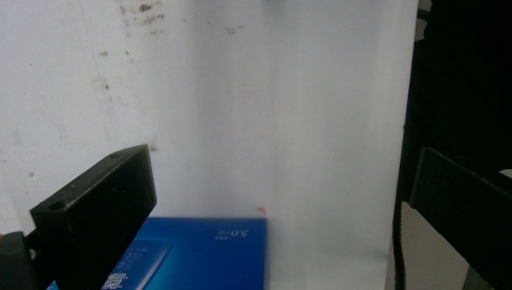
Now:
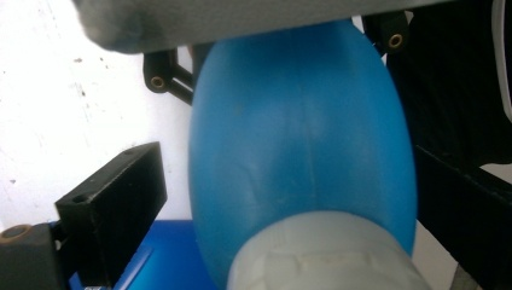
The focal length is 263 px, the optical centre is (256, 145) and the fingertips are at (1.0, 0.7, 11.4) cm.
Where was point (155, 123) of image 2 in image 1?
[177, 119]
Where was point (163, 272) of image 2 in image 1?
[183, 269]
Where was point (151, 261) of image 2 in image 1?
[170, 258]
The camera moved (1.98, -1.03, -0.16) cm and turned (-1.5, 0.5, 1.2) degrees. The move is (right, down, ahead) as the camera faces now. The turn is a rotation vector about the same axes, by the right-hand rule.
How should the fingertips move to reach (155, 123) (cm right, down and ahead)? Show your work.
Same point in image 1: (177, 119)
Lens distortion: small
Without the rotation = (177, 119) rotated by (1.5, -0.5, -1.2) degrees = (174, 114)
Parallax in x = 174 - 155 = 19 px
Pixels from centre = 174 - 256 = -82 px
Depth = (focal length · move right - pixels from centre · move ahead) / parallax = (263 · 1.98 - (-82) · (-0.16)) / 19 = (520.74 - 13.12) / 19 = 507.62 / 19 = 26.7 cm
Right of the camera = (x - centre x) · depth / focal length = (155 - 256) · 26.7 / 263 = -10.3 cm
Down from the camera = (y - centre y) · depth / focal length = (123 - 145) · 26.7 / 263 = -2.2 cm
From the fingertips = (right, down, depth) - fingertips = (-10.3, -2.2, 26.7) - (1.0, 0.7, 11.4) = (-11.3, -2.9, 15.3) cm
If I closed now, would that point be between the fingertips? no
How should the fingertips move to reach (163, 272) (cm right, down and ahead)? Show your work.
Same point in image 1: (183, 269)
Lens distortion: small
Without the rotation = (183, 269) rotated by (1.5, -0.5, -1.2) degrees = (184, 262)
Parallax in x = 184 - 163 = 21 px
Pixels from centre = 184 - 256 = -72 px
Depth = (focal length · move right - pixels from centre · move ahead) / parallax = (263 · 1.98 - (-72) · (-0.16)) / 21 = (520.74 - 11.52) / 21 = 509.22 / 21 = 24.2 cm
Right of the camera = (x - centre x) · depth / focal length = (163 - 256) · 24.2 / 263 = -8.6 cm
Down from the camera = (y - centre y) · depth / focal length = (272 - 145) · 24.2 / 263 = 11.7 cm
From the fingertips = (right, down, depth) - fingertips = (-8.6, 11.7, 24.2) - (1.0, 0.7, 11.4) = (-9.6, 11.0, 12.8) cm
If I closed now, would that point be between the fingertips? no
